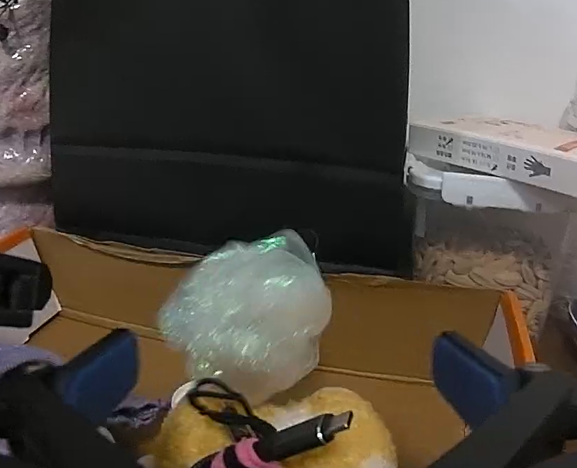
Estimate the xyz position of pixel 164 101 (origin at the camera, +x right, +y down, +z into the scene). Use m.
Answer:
(-0.080, -0.084, 0.319)

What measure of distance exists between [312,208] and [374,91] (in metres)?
0.08

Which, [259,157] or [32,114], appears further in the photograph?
[32,114]

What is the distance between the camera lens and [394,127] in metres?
0.28

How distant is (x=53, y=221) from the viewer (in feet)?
1.31

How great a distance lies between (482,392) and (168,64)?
0.898 ft

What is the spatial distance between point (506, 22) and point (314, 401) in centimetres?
31.1

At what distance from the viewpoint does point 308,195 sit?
1.017 ft

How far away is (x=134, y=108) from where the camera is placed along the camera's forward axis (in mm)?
326

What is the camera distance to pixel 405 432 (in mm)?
264

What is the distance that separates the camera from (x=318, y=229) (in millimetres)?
316

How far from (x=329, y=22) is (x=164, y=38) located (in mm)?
107

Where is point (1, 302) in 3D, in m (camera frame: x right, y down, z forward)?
(-0.085, 0.021, 0.136)

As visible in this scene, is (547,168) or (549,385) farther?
(547,168)

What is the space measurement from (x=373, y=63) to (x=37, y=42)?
0.821 ft

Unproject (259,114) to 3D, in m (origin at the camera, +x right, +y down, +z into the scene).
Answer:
(-0.017, -0.071, 0.303)

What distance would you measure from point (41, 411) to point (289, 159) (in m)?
0.25

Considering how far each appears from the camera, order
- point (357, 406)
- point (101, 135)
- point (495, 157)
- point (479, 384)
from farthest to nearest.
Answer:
point (101, 135), point (495, 157), point (357, 406), point (479, 384)

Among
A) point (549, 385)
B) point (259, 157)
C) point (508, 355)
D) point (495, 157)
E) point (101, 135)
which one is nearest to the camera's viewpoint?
point (549, 385)

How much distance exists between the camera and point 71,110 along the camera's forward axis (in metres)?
0.34

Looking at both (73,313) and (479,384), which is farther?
(73,313)

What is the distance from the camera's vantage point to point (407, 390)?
0.29 meters

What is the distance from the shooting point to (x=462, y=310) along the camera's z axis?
279mm
